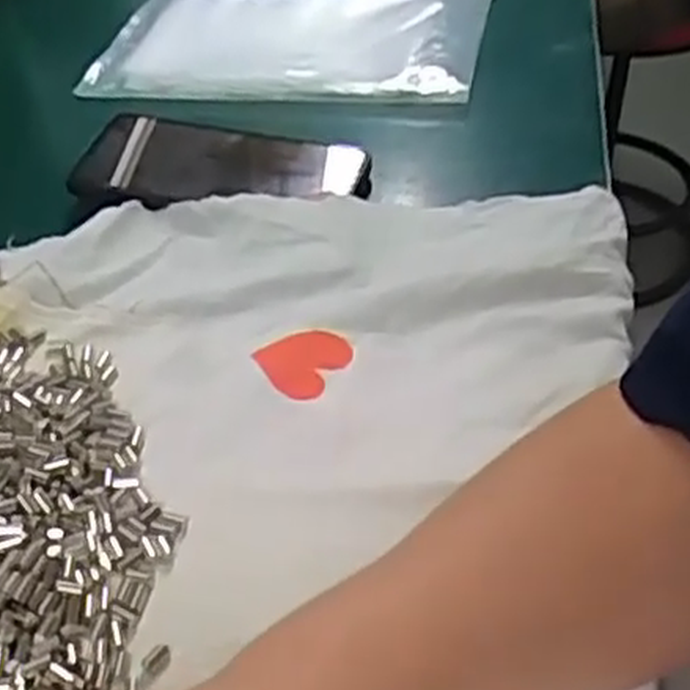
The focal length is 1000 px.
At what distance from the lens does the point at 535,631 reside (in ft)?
0.885

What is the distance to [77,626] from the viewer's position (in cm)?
35.4

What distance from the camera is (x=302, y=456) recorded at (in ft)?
1.392

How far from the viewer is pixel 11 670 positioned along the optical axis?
13.10 inches

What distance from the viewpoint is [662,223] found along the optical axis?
163.6cm

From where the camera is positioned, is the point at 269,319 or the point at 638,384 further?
the point at 269,319

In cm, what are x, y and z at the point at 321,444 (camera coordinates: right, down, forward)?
(-1.1, 4.3, 43.1)

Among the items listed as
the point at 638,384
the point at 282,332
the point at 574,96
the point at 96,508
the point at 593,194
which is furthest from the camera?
the point at 574,96

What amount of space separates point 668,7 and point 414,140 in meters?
0.835

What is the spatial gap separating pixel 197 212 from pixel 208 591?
249mm

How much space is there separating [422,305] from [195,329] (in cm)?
10.9

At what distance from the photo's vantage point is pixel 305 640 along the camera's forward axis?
0.249 meters

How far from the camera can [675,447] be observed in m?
0.310

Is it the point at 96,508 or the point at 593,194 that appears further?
the point at 593,194

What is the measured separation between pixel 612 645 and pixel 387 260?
270mm

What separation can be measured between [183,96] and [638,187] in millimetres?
1297

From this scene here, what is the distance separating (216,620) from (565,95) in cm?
42.0

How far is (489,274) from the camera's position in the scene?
0.500 meters

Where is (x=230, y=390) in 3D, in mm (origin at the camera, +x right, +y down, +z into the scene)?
(-53, 21, 456)

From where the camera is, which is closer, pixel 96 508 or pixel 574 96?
pixel 96 508

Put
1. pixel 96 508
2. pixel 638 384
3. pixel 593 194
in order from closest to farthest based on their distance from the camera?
pixel 638 384, pixel 96 508, pixel 593 194

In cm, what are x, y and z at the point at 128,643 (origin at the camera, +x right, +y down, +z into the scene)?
(-7.9, 10.9, 35.0)

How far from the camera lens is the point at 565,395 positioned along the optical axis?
44.9cm
